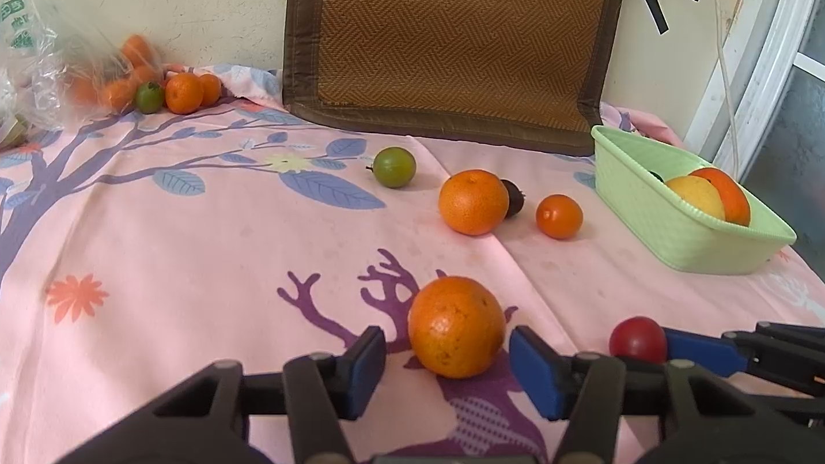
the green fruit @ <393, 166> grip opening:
1.0 inches
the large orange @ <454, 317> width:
1.4 inches
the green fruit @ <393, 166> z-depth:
10.4 inches
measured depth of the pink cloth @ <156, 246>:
6.6 inches
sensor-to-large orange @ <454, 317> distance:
5.7 inches
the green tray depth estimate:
10.3 inches
